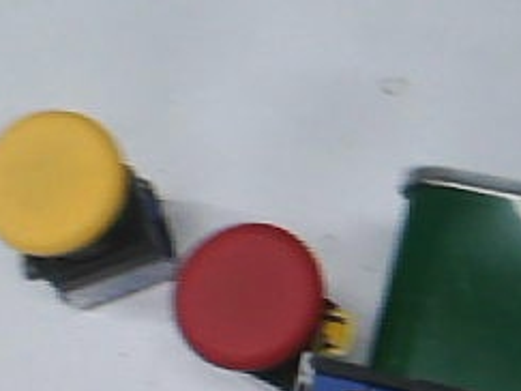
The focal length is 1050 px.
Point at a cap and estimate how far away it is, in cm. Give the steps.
Pixel: (54, 175)
Opposite edges: (20, 119), (83, 246)
Apparent span = sqrt((83 - 20)^2 + (246 - 119)^2) = 142 px
Physical span ≈ 3.7 cm
Depth = focal length * physical span / apparent span = 1050 * 3.7 / 142 = 27.4 cm
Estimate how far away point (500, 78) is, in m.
0.35
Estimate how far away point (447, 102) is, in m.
0.35
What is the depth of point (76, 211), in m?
0.27
